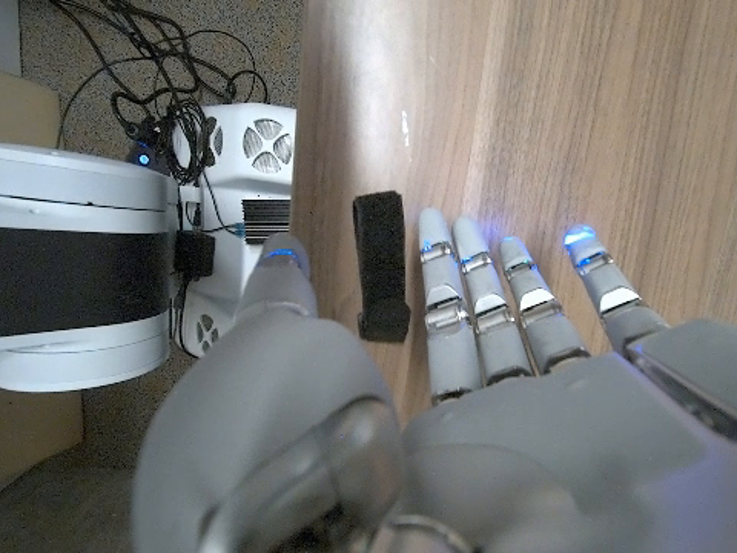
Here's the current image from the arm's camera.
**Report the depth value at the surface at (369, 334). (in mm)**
224 mm

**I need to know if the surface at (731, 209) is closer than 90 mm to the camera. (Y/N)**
N

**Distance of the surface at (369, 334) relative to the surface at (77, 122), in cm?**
112.0 cm

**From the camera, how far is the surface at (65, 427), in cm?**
114.1 cm

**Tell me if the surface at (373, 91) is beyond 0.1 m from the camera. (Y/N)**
Y

